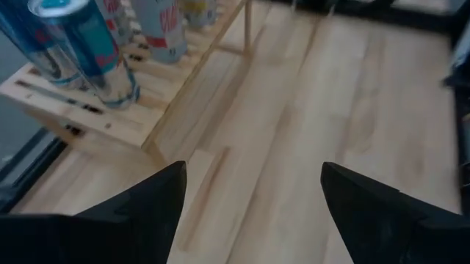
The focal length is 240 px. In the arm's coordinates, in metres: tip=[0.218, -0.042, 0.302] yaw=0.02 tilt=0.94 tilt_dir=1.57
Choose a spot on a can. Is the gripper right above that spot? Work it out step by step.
Can: at (72, 18)
Spot straight below the gripper: (239, 257)
Error right in the image ≈ -0.151 m
Error up in the image ≈ 0.152 m
Image right, in the arm's axes = (cos(yaw), sin(yaw)) = (cos(0.02), sin(0.02)) = (1.000, 0.020)
Image up, in the arm's axes = (-sin(yaw), cos(yaw)) = (-0.020, 1.000)
Move = error right × image right + error up × image up = -0.151 × (1.000, 0.020) + 0.152 × (-0.020, 1.000) = (-0.154, 0.149) m
Goal = tip + move = (0.218, -0.042) + (-0.154, 0.149) = (0.064, 0.107) m
Length of the move = √((-0.154)² + 0.149²) = 0.214 m
Lined up (within 0.02 m)? 0.214 ≥ 0.02, so no
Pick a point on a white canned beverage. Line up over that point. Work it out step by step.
White canned beverage: at (121, 37)
Spot straight below the gripper: (239, 257)
Error right in the image ≈ -0.183 m
Error up in the image ≈ 0.281 m
Image right, in the arm's axes = (cos(yaw), sin(yaw)) = (cos(0.02), sin(0.02)) = (1.000, 0.020)
Image up, in the arm's axes = (-sin(yaw), cos(yaw)) = (-0.020, 1.000)
Move = error right × image right + error up × image up = -0.183 × (1.000, 0.020) + 0.281 × (-0.020, 1.000) = (-0.189, 0.277) m
Goal = tip + move = (0.218, -0.042) + (-0.189, 0.277) = (0.029, 0.235) m
Length of the move = √((-0.189)² + 0.277²) = 0.335 m
Lined up before moving (within 0.02 m)? 0.335 ≥ 0.02, so no
